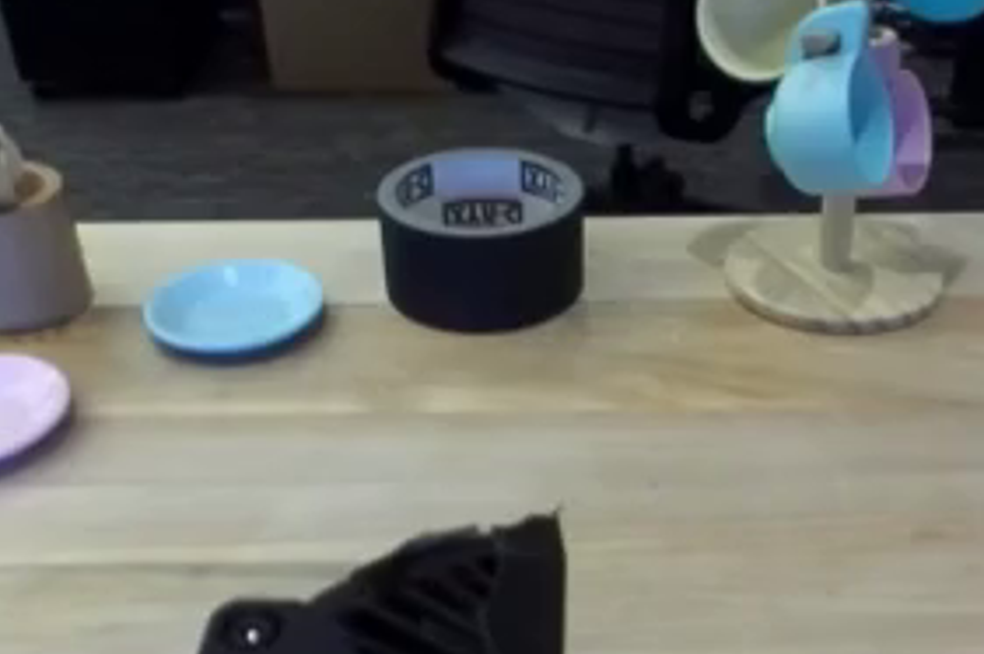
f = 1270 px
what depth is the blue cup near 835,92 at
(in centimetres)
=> Around 49.8 cm.
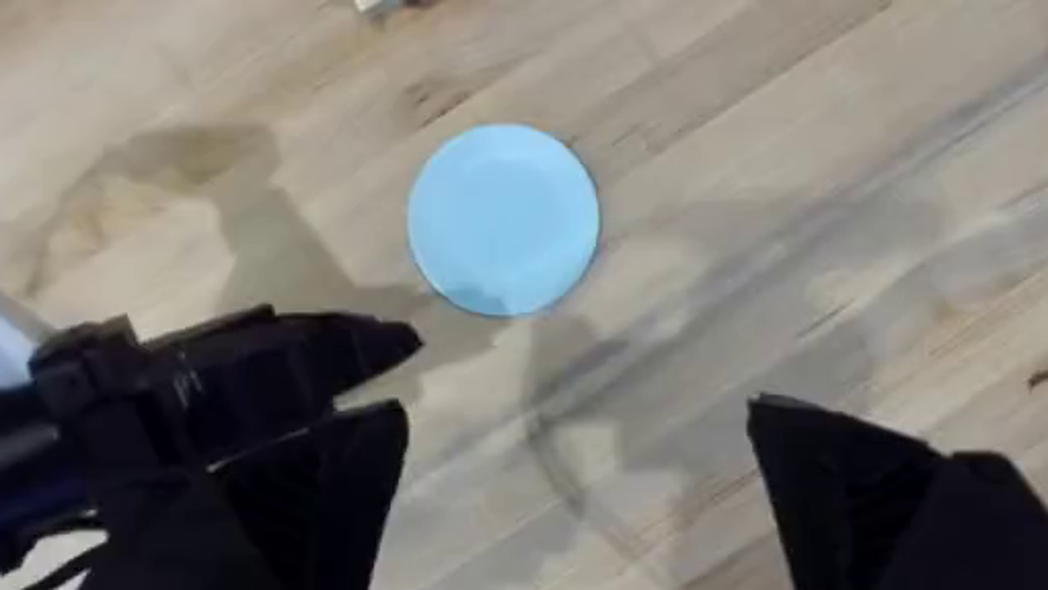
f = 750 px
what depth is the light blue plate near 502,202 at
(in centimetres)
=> Around 45.2 cm.
